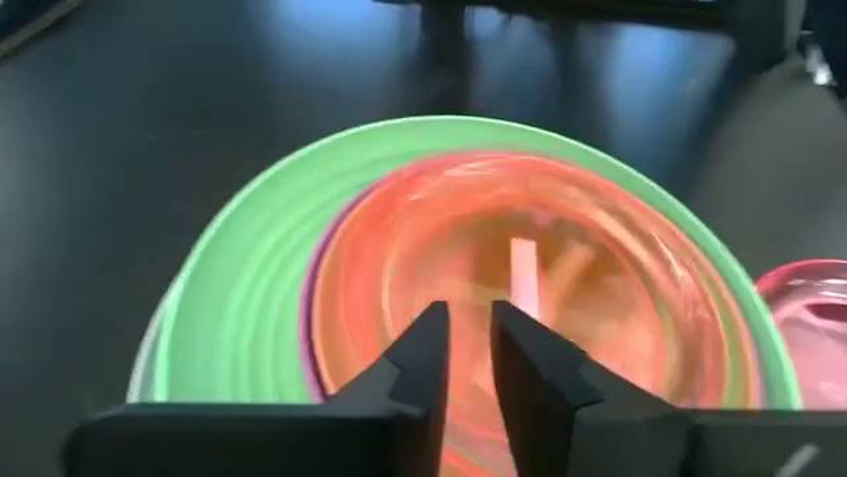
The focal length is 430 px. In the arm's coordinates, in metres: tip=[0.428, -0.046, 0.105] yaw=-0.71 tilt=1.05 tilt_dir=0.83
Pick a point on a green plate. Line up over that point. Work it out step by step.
Green plate: at (219, 353)
Where the gripper would land: (438, 441)
Offset right in the picture ≈ -0.092 m
Offset up in the picture ≈ 0.023 m
Picture right, in the arm's axes = (cos(yaw), sin(yaw)) = (cos(-0.71), sin(-0.71)) = (0.758, -0.652)
Picture up, in the arm's axes = (-sin(yaw), cos(yaw)) = (0.652, 0.758)
Move = offset right × picture right + offset up × picture up = -0.092 × (0.758, -0.652) + 0.023 × (0.652, 0.758) = (-0.055, 0.077) m
Target = tip + move = (0.428, -0.046) + (-0.055, 0.077) = (0.373, 0.031) m
Distance to move = √((-0.055)² + 0.077²) = 0.095 m
Lined up to begin with (within 0.02 m)? 0.095 ≥ 0.02, so no
